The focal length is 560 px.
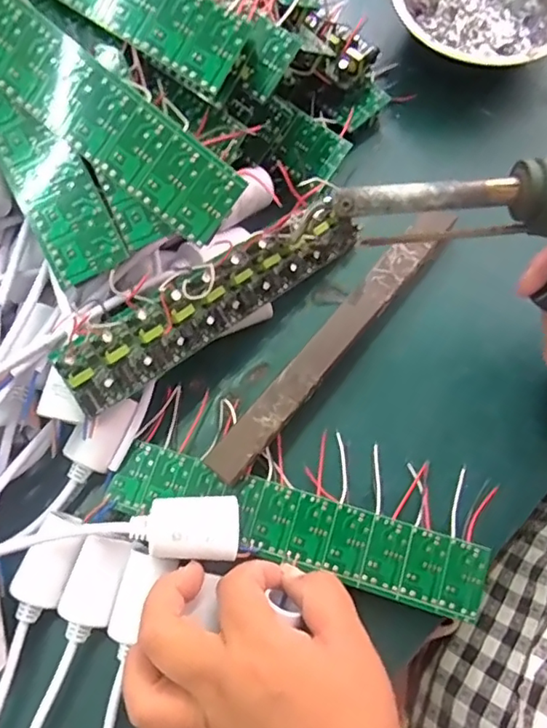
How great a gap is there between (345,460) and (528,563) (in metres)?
0.118

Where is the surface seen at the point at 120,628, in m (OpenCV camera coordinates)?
(-0.076, 0.132, 0.277)

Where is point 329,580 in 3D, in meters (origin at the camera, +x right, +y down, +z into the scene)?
(0.027, 0.105, 0.271)

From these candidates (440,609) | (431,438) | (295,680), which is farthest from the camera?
(431,438)

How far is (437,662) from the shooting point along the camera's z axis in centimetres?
31.9

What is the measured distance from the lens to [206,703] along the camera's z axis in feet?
0.787

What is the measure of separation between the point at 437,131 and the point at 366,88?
0.061 meters

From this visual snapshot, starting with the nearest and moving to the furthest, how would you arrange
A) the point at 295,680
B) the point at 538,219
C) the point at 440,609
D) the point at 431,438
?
the point at 295,680
the point at 538,219
the point at 440,609
the point at 431,438

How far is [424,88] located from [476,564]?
0.311 m

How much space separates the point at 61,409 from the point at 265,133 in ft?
0.665

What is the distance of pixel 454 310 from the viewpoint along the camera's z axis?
1.131 feet

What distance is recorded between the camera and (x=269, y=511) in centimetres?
30.4

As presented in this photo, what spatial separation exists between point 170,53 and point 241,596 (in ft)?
0.836

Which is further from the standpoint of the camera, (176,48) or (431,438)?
(431,438)

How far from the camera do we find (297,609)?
0.273 m

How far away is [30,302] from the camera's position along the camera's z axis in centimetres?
29.9

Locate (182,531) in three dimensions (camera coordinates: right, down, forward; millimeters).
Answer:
(-44, 82, 273)

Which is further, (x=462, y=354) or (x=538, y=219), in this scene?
(x=462, y=354)

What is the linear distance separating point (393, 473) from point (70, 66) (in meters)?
0.265

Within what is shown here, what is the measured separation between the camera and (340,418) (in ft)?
1.080

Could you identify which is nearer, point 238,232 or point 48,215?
point 48,215

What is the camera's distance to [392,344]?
34.3 cm

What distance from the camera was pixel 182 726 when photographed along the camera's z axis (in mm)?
240
